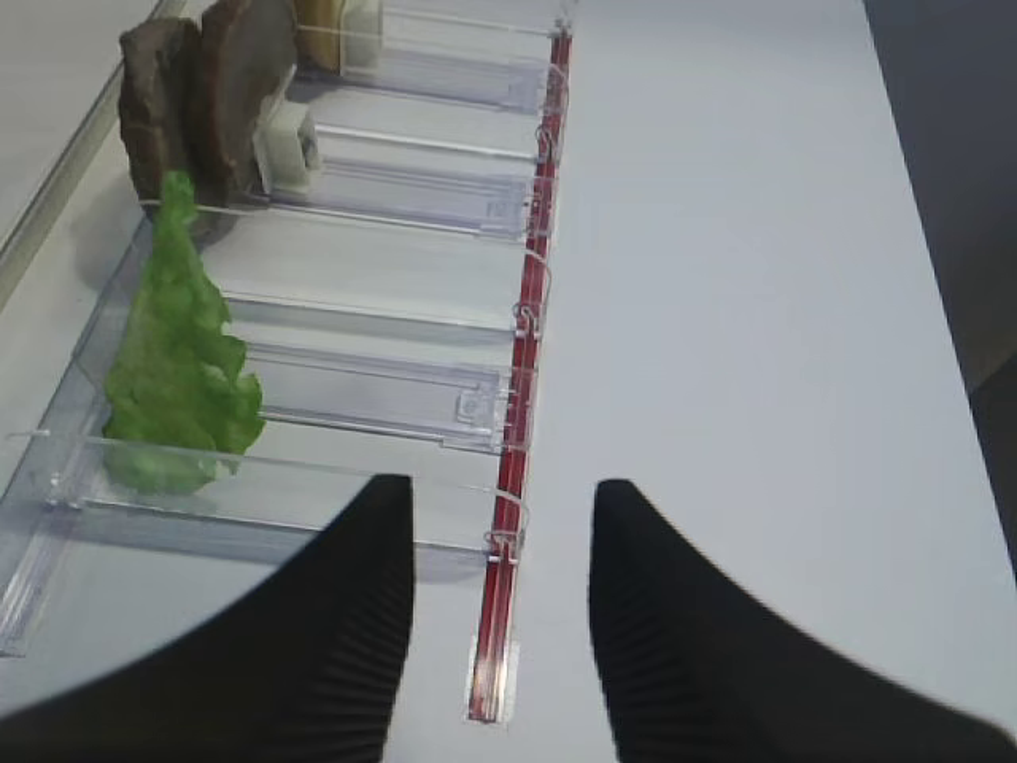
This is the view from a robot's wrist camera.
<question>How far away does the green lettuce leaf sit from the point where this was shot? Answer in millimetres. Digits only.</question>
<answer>263</answer>
